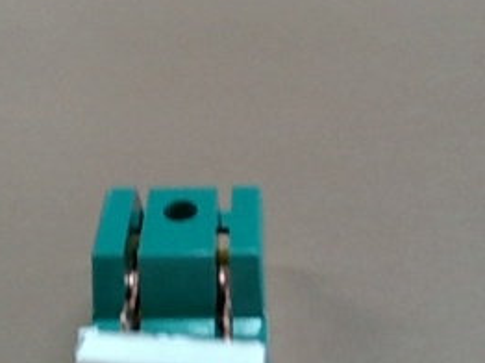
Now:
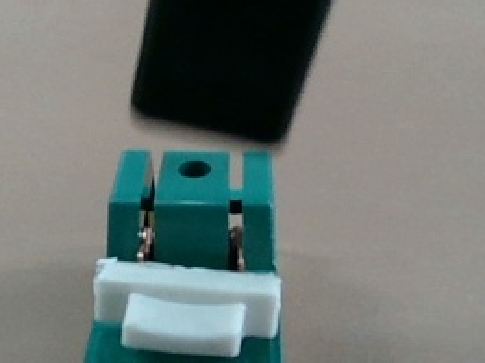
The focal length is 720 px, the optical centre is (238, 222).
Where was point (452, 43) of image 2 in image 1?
[468, 6]
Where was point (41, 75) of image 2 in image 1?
[39, 65]
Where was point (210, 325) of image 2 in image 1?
out of view
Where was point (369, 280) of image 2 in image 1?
[370, 298]
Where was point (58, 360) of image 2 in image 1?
out of view
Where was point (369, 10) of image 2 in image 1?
out of view
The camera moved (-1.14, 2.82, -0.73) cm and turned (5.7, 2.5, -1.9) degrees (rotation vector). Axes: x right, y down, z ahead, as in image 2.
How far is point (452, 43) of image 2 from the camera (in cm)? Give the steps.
Match in image 1: (468, 6)
Lens distortion: small
With the camera's turn undone = (468, 6) rotated by (-5.7, -2.5, 1.9) degrees = (434, 91)
Parallax in y = 91 − 43 = 48 px
Pixels from centre = 91 − 222 = -131 px
Depth = (focal length × move down − pixels from centre × move ahead) ÷ parallax = (720 × 2.82 − (-131) × (-0.73)) ÷ 48 = (2030.4 − 95.63) ÷ 48 = 1934.77 ÷ 48 = 40.3 cm
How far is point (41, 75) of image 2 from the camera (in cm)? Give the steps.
Match in image 1: (39, 65)
Lens distortion: small
With the camera's turn undone = (39, 65) rotated by (-5.7, -2.5, 1.9) degrees = (13, 130)
Parallax in y = 130 − 75 = 55 px
Pixels from centre = 130 − 222 = -92 px
Depth = (focal length × move down − pixels from centre × move ahead) ÷ parallax = (720 × 2.82 − (-92) × (-0.73)) ÷ 55 = (2030.4 − 67.16) ÷ 55 = 1963.24 ÷ 55 = 35.7 cm
